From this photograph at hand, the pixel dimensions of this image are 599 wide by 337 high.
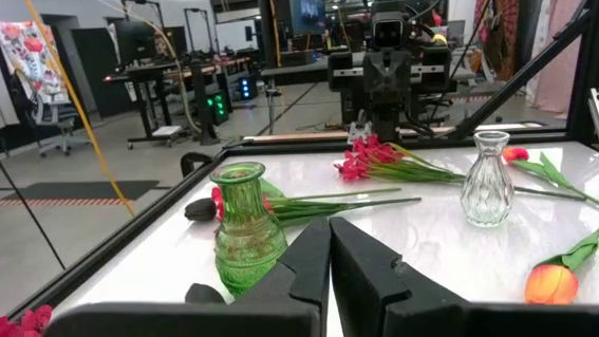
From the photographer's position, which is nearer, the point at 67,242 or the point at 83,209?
the point at 67,242

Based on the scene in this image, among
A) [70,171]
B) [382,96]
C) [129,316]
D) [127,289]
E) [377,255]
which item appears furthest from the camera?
[70,171]

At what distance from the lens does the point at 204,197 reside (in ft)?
1.98

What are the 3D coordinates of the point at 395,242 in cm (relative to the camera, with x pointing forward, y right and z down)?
(41.4, 11.7, 9.0)

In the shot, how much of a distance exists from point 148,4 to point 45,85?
1.96 m

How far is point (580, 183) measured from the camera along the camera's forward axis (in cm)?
49.9

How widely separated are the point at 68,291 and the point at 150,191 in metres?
2.86

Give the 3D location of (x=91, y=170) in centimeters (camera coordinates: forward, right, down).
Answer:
(376.3, -230.7, 2.5)

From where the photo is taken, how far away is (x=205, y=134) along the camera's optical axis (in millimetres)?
4396

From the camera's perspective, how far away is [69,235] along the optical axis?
94.20 inches

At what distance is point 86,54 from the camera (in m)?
5.43

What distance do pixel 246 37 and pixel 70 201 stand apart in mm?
4051

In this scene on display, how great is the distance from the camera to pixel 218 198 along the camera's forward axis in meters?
0.47

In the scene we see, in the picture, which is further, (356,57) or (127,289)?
(356,57)

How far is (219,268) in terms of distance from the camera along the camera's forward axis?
31.9 centimetres

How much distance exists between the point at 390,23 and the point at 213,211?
1.310 feet

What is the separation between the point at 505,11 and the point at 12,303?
5.11 m

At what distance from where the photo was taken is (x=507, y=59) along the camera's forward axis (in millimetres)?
4027

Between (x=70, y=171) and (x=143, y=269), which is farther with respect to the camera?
(x=70, y=171)

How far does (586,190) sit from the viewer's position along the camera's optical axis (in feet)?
1.56

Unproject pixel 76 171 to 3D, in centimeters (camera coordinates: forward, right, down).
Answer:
(378.0, -248.6, 3.7)

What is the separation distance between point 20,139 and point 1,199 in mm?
2147

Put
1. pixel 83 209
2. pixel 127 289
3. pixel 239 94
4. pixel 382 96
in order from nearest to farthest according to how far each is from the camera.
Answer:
1. pixel 127 289
2. pixel 382 96
3. pixel 83 209
4. pixel 239 94
